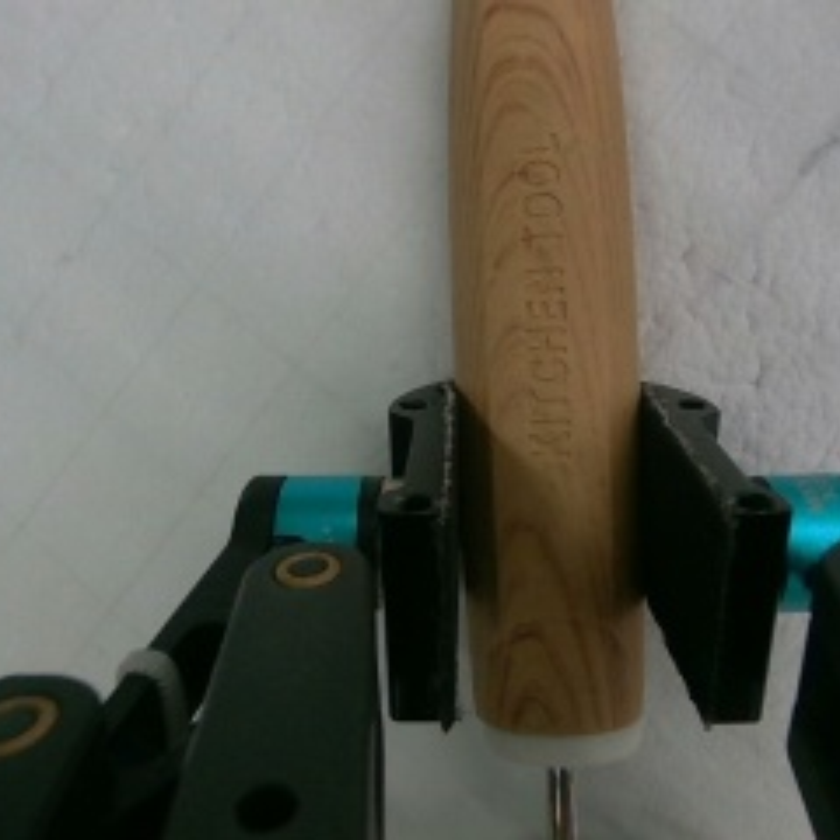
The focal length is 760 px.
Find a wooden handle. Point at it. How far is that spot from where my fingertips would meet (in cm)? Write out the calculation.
Where the fingertips would meet: pixel (527, 477), depth ≈ 11.2 cm
Wooden handle: pixel (544, 232), depth ≈ 9.6 cm
Ahead = object depth - fingertip depth = 9.6 - 11.2 = -1.6 cm
Right of the fingertips ≈ 0.1 cm
Down from the fingertips ≈ -3.2 cm
Distance = sqrt(ahead^2 + right^2 + down^2) = sqrt((-1.6)^2 + 0.1^2 + (-3.2)^2) = 3.6 cm
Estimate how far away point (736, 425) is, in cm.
10.5
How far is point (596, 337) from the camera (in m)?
0.090
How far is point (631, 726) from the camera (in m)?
0.085
